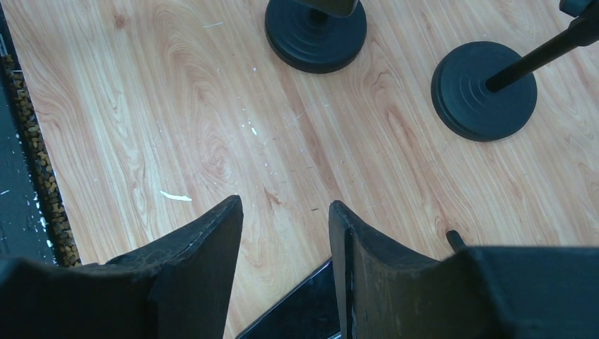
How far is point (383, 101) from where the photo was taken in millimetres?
336

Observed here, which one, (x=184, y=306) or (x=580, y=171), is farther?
(x=580, y=171)

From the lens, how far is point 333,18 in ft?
1.06

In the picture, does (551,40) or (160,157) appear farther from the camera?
(160,157)

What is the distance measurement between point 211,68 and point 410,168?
244 mm

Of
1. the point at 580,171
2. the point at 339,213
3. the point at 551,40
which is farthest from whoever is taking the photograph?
the point at 580,171

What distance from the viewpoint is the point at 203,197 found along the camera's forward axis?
31.7 cm

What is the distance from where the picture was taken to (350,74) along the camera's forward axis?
0.34 metres

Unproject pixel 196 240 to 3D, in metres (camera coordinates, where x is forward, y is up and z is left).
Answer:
(0.091, -0.022, 0.030)

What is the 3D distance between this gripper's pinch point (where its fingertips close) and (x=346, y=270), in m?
0.06

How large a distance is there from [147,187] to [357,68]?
262 mm

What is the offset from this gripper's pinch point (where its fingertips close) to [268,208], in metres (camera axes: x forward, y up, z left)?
(0.168, -0.025, 0.023)

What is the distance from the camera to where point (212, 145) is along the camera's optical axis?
0.32 metres

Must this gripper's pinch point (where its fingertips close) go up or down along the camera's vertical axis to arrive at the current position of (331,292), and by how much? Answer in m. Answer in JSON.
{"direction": "down", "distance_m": 0.105}

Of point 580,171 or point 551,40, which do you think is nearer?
point 551,40

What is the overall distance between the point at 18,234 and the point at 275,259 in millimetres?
263

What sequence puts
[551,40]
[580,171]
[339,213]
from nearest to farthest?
1. [339,213]
2. [551,40]
3. [580,171]

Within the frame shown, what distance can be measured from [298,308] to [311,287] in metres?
0.02

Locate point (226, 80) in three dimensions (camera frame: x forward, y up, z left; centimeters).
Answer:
(33.4, 9.6, 7.7)

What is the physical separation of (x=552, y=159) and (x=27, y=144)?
0.58 metres

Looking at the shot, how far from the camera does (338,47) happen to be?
322 mm

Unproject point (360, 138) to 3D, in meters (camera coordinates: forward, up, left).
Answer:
(0.330, 0.031, -0.070)

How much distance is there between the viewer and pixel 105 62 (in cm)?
33.3

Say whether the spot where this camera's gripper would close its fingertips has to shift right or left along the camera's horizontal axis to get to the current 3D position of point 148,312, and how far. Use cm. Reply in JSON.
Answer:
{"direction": "left", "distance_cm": 2.3}

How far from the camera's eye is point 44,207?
1.032 ft

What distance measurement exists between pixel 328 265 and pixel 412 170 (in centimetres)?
13.5

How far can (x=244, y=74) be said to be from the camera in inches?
13.20
